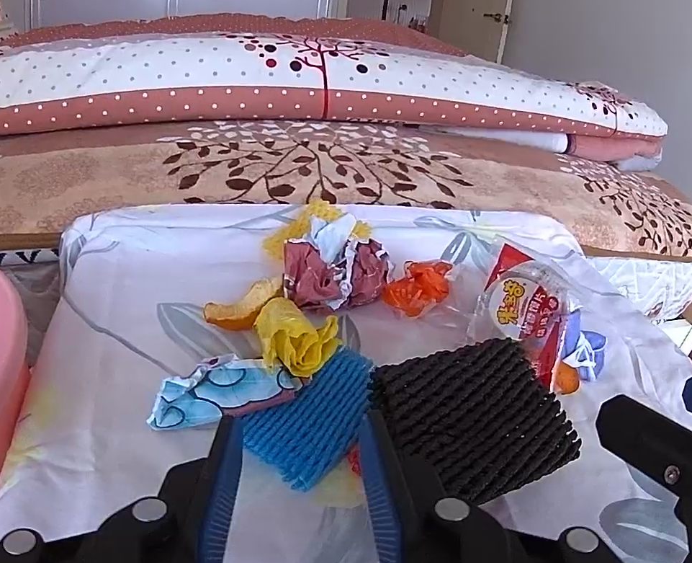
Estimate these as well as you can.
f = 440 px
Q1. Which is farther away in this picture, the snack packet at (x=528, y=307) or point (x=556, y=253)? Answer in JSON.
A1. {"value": "point (x=556, y=253)"}

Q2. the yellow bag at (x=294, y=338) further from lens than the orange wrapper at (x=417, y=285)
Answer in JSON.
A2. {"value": false}

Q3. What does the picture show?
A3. A gripper reaches toward a pile of crumpled wrappers, foam netting and other scraps on a cloth-covered surface beside a bed.

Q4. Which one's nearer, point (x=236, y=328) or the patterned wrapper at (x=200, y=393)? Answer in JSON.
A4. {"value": "patterned wrapper at (x=200, y=393)"}

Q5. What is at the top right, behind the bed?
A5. A door with a handle

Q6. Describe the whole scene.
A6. Crumpled wrappers, a piece of peel, and blue and black foam netting lie on a white floral cloth, with dark gripper jaws in the foreground. Behind them is a bed with brown and white bedding patterned with trees and dots. A pink object is partly visible at the left edge, and a door stands in the background.

